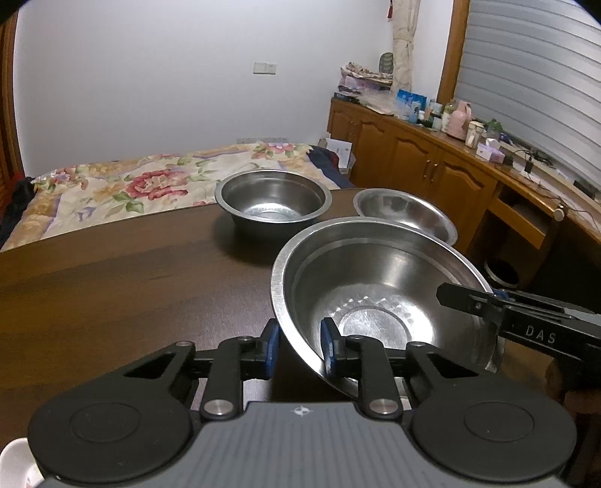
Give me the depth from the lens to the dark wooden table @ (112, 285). 0.213 metres
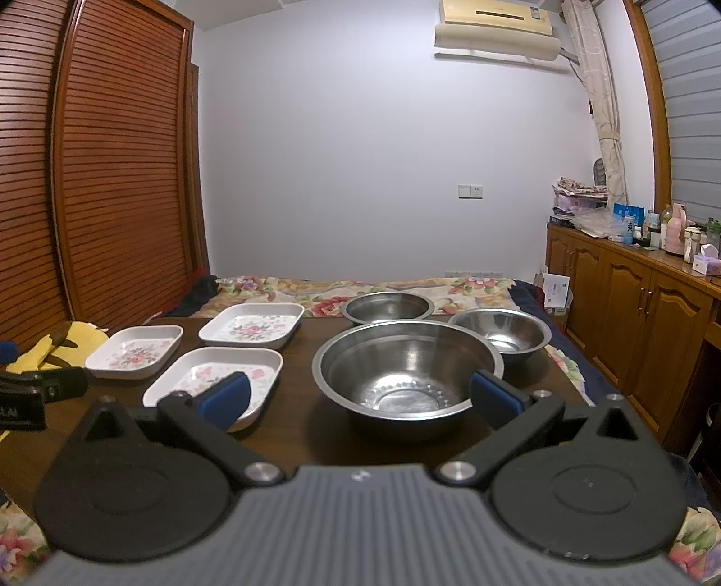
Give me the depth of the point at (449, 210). 2.082 metres
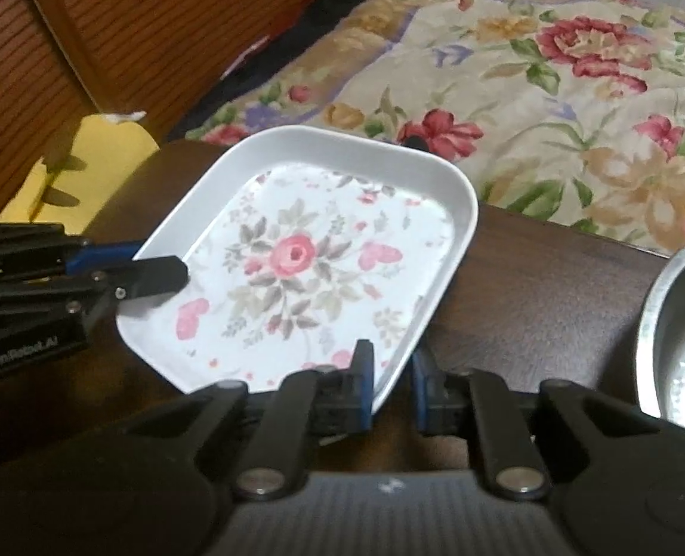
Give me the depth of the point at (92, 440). 0.063 metres
